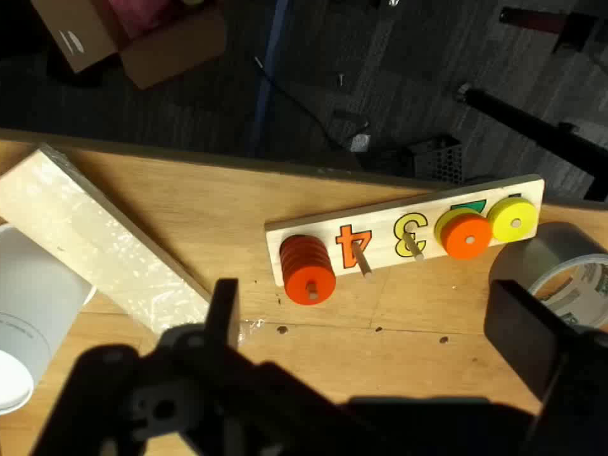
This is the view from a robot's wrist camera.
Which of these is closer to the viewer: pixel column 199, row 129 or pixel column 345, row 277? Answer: pixel column 345, row 277
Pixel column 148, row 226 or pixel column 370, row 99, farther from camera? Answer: pixel column 370, row 99
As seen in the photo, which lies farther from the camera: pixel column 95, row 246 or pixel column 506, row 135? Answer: pixel column 506, row 135
